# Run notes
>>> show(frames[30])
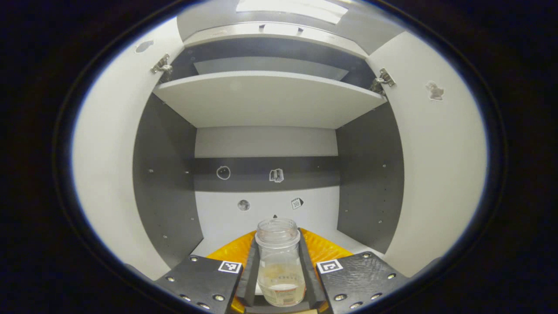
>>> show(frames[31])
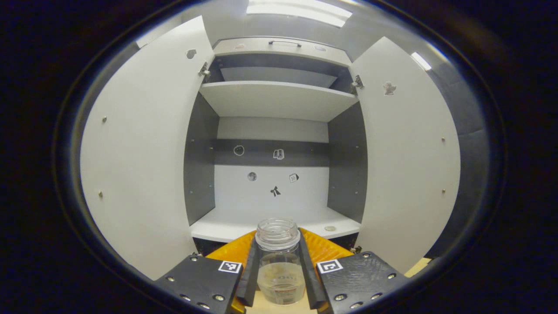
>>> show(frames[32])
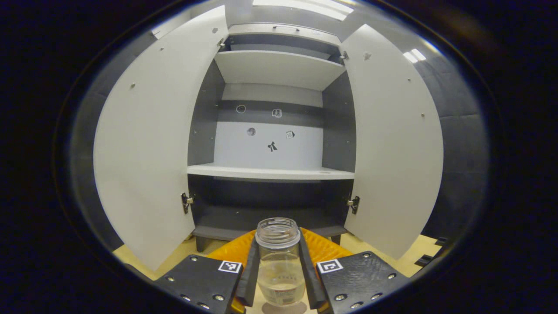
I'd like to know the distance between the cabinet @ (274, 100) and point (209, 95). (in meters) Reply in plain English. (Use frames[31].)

Taking depth into account, the cabinet @ (274, 100) and point (209, 95) are 0.222 m apart.

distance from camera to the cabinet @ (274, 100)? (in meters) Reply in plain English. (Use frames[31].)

The depth of the cabinet @ (274, 100) is 0.440 m.

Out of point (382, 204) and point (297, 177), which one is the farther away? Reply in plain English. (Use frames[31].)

Of point (382, 204) and point (297, 177), the more distant from the viewpoint is point (297, 177).

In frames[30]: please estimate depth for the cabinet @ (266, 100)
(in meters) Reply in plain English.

Seen from the camera, the cabinet @ (266, 100) lies at a depth of 0.292 m.

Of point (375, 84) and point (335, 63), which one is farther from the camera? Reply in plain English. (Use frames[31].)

Comparing how far point (335, 63) and point (375, 84) are from the camera, the farther is point (335, 63).

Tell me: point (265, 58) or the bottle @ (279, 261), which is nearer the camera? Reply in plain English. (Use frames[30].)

Out of point (265, 58) and the bottle @ (279, 261), closest to the camera is the bottle @ (279, 261).

